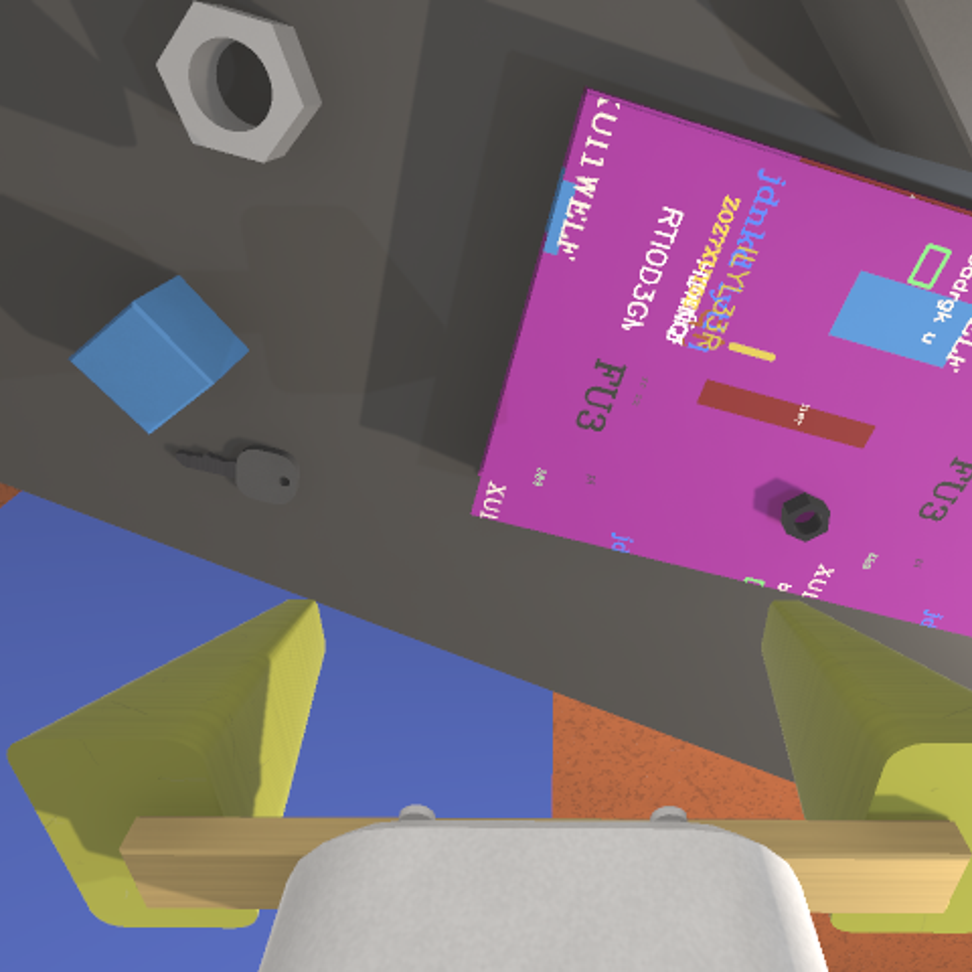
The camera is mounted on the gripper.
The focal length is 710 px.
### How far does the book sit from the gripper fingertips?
0.114m

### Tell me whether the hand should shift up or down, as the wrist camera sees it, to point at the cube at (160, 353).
Up

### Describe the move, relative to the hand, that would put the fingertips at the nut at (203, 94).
0.090m left, then 0.096m up, then 0.097m forward

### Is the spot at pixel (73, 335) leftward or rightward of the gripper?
Left

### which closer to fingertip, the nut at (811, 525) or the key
The nut

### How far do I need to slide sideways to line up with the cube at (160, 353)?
0.109m left

